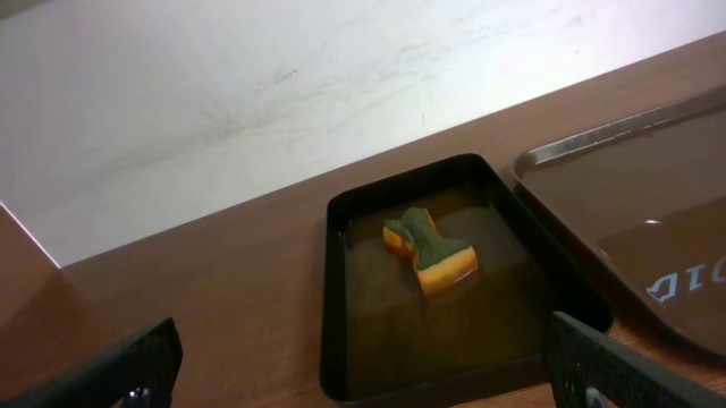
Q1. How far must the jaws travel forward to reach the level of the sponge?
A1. 19.9 centimeters.

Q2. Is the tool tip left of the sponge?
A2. Yes.

